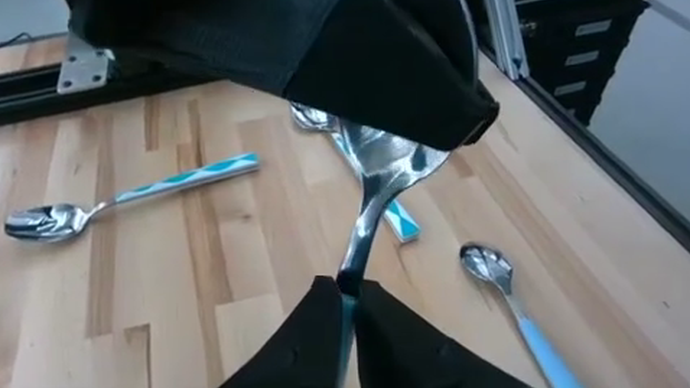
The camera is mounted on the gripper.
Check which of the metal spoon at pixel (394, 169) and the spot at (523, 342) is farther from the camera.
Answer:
the spot at (523, 342)
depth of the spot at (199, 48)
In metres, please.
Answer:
~0.096 metres
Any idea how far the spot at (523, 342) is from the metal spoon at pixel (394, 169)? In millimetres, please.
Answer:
~224 millimetres
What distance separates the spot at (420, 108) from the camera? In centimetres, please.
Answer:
~9.3 centimetres
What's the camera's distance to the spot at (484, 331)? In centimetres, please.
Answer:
~29.2 centimetres
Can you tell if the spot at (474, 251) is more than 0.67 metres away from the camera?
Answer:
no
